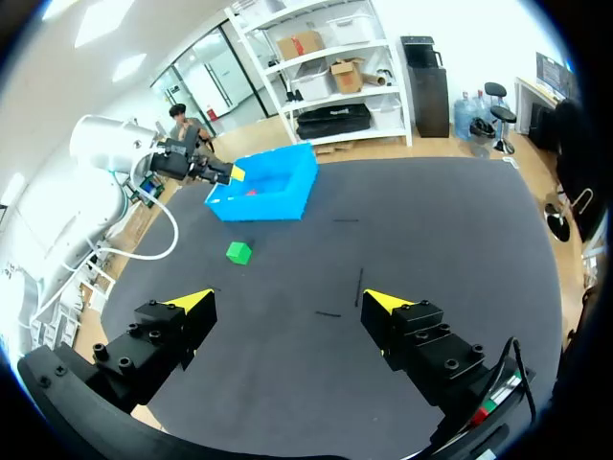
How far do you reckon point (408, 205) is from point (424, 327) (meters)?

That's roughly 0.297 metres.

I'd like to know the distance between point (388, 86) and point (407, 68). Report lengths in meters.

Roughly 0.385 metres.

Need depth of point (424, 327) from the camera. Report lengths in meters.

Somewhere near 0.062 metres.

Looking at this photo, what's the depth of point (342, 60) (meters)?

Estimated at 1.177 metres.

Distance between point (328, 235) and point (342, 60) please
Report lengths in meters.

1.567 metres or so.

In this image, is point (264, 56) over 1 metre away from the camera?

yes

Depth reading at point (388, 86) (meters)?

1.193 metres or so.

